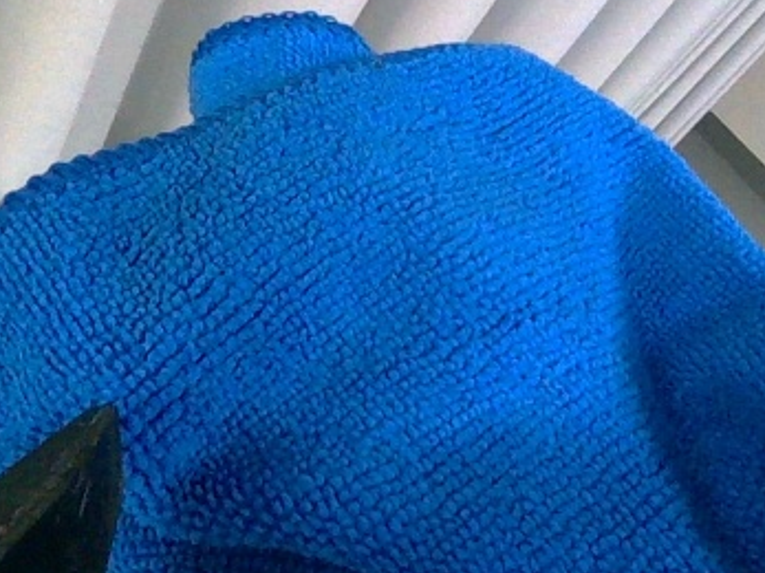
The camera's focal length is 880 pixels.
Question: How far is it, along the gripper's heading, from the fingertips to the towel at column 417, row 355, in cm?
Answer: About 1.6 cm.

